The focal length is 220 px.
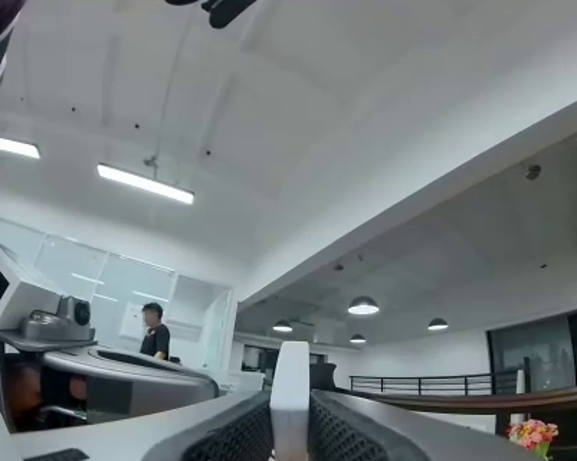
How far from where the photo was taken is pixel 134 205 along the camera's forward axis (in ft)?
12.224

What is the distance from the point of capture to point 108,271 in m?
2.942

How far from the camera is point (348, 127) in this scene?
2726 millimetres

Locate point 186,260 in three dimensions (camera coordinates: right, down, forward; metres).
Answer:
(-1.887, 0.490, 3.789)

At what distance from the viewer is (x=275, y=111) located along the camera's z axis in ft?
9.299

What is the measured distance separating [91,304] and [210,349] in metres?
2.216

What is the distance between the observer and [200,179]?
372.8 centimetres

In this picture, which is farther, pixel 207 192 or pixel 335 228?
pixel 207 192

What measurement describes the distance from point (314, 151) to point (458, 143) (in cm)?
208.1

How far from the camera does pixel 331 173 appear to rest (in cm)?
270.1

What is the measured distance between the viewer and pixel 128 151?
3200 millimetres

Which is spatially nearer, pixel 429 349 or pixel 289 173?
pixel 289 173

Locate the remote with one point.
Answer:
(291, 408)

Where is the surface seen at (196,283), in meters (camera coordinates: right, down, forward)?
(-1.708, 0.919, 3.750)

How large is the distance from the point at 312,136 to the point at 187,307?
375.8cm

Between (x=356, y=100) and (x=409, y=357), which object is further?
(x=409, y=357)

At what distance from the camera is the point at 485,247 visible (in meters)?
3.693

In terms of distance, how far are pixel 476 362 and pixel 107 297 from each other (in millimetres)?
8632
